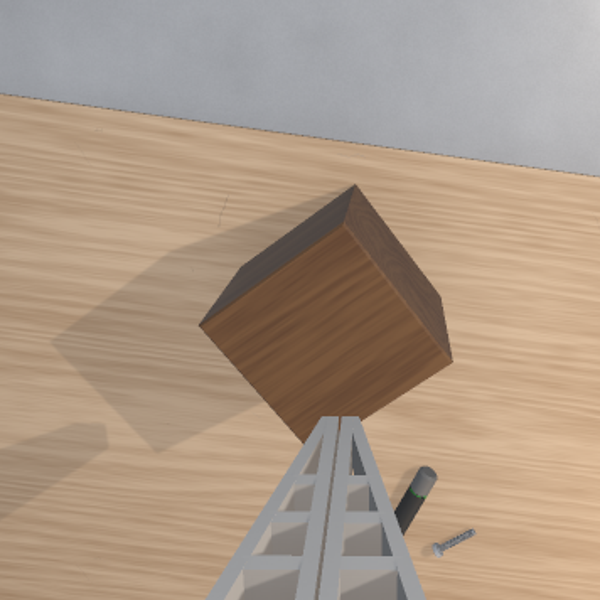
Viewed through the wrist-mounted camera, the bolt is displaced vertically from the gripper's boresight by 0.104 m down.
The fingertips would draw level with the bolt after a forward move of 0.071 m.
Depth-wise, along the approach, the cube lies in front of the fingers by 0.024 m.
